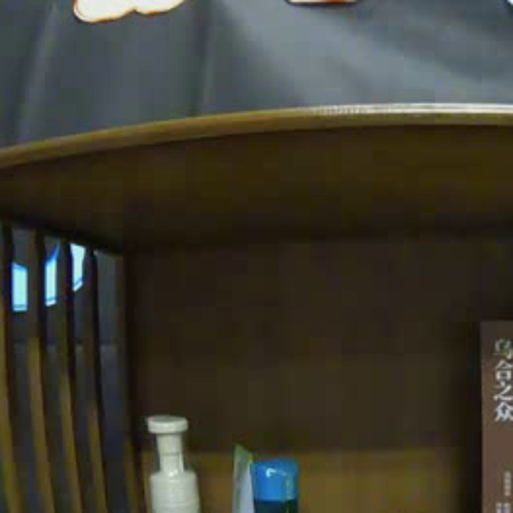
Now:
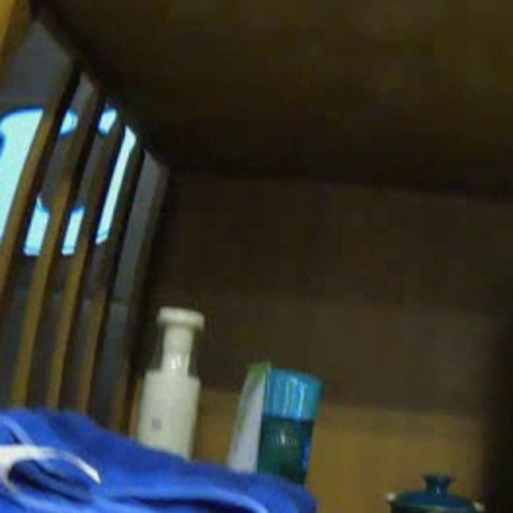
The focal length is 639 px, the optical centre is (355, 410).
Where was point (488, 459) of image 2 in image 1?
[457, 487]
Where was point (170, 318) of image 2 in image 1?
[159, 428]
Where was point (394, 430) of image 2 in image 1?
[371, 467]
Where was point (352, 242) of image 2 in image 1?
[306, 301]
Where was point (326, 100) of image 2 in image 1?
[248, 207]
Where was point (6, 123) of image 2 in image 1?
out of view
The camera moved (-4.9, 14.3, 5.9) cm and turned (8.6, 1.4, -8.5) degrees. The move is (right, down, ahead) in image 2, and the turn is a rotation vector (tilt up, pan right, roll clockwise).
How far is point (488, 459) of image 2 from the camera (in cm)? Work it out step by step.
Match in image 1: (457, 487)
Lens distortion: too large to triangulate
Depth ≈ 56.1 cm
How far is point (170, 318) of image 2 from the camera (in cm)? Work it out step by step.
Match in image 1: (159, 428)
Lens distortion: too large to triangulate
Depth ≈ 45.0 cm
